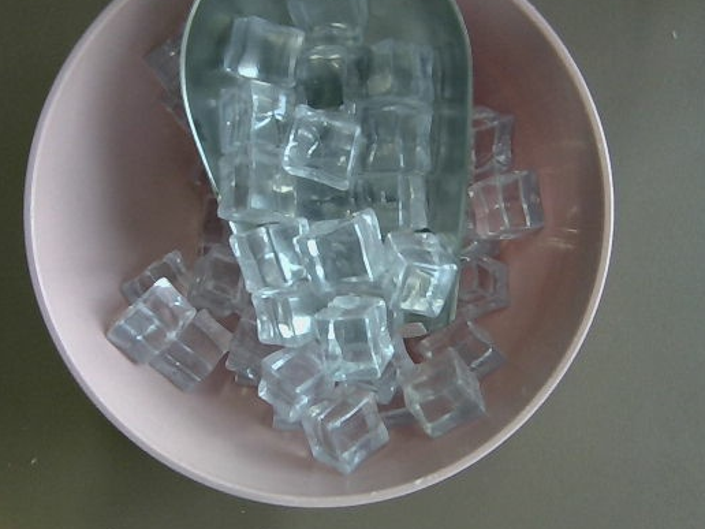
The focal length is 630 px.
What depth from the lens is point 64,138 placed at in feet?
0.739

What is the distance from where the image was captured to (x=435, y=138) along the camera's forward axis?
225 millimetres

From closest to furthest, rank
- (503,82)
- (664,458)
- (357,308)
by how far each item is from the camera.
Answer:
(357,308) → (503,82) → (664,458)

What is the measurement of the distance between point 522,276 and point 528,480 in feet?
0.363

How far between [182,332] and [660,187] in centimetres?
23.2

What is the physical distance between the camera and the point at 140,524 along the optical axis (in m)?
0.312

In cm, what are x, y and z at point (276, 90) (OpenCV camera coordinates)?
(-2.7, -6.2, 22.6)

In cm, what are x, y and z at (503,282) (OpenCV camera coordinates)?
(6.3, 0.7, 26.8)

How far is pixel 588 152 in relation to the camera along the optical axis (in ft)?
0.720

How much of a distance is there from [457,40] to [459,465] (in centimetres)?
13.9

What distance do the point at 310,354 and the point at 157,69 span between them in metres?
0.127

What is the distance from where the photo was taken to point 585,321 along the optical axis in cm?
21.1

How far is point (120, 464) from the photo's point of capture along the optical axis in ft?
1.026

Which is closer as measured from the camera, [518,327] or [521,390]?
[521,390]

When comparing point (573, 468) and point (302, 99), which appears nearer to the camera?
point (302, 99)

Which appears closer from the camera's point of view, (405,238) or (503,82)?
(405,238)

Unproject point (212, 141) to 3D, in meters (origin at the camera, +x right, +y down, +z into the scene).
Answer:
(-0.051, -0.045, 0.229)

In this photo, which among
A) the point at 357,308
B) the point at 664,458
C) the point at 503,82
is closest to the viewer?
the point at 357,308

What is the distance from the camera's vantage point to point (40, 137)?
8.47 inches

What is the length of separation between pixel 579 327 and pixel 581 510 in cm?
14.2

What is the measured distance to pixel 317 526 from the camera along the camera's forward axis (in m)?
0.310

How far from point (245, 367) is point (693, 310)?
21.3 cm

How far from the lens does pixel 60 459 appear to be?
31.3cm
